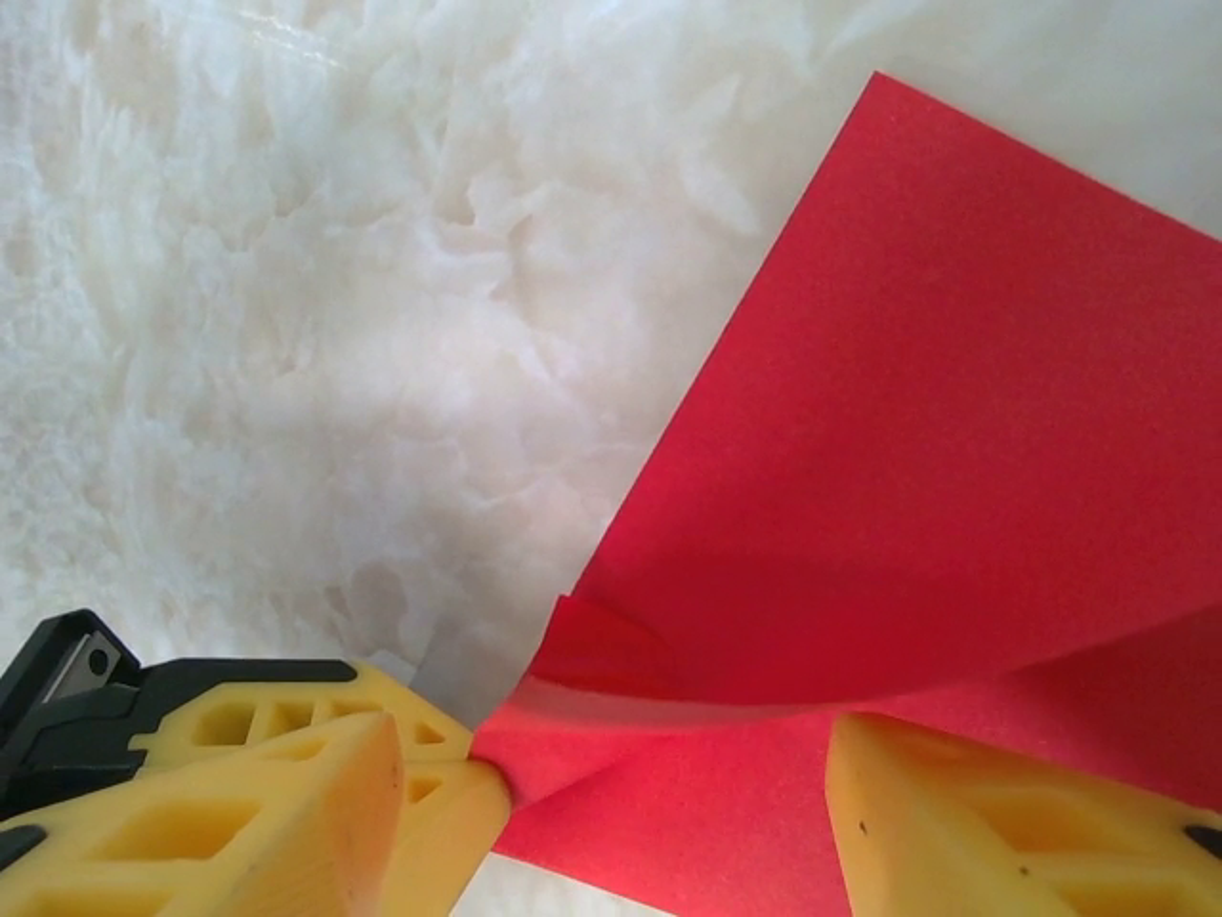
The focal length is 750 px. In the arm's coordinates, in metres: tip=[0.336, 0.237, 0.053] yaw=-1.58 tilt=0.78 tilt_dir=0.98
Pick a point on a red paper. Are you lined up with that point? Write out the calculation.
Red paper: at (936, 467)
Going straight down, the gripper lands at: (770, 667)
Offset right in the image: about 0.026 m
Offset up in the image: about 0.034 m
Image right, in the arm's axes = (cos(yaw), sin(yaw)) = (cos(-1.58), sin(-1.58)) = (-0.009, -1.000)
Image up, in the arm's axes = (-sin(yaw), cos(yaw)) = (1.000, -0.009)
Move = offset right * image right + offset up * image up = 0.026 * (-0.009, -1.000) + 0.034 * (1.000, -0.009) = (0.034, -0.026) m
Goal = tip + move = (0.336, 0.237) + (0.034, -0.026) = (0.370, 0.211) m
Length of the move = sqrt(0.034^2 + (-0.026)^2) = 0.043 m
Lined up (within 0.02 m)? 0.043 >= 0.02, so no
